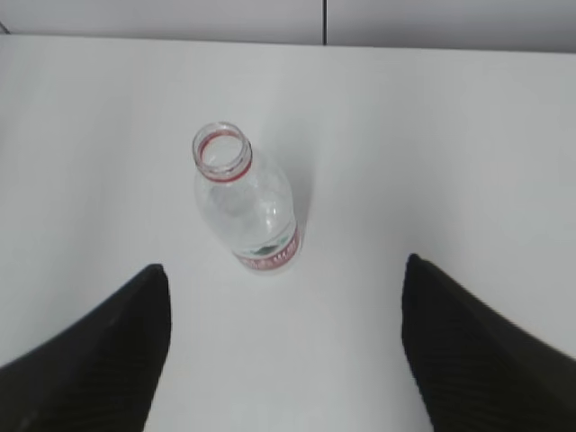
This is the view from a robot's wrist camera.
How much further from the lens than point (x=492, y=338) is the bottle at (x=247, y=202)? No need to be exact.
~21 centimeters

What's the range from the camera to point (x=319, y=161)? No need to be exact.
~47 centimeters

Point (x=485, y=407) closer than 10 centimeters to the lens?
Yes

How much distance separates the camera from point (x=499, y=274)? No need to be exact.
~41 centimeters

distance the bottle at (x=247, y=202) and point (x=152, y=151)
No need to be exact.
~24 centimeters

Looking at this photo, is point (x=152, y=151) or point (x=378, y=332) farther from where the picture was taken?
Point (x=152, y=151)

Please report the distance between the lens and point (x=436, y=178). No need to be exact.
~45 centimeters

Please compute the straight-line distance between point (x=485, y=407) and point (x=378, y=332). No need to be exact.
~34 centimeters

